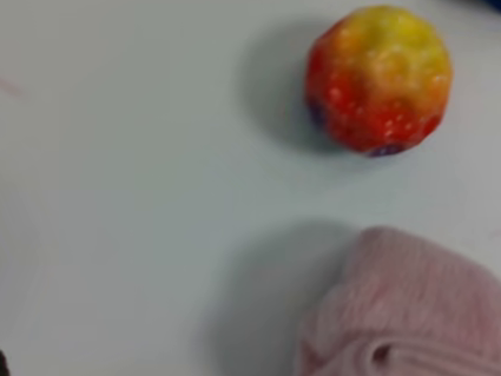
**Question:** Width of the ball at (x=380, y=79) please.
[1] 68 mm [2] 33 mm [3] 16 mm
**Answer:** 1

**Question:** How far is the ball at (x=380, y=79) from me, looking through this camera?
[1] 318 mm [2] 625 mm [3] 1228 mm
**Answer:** 1

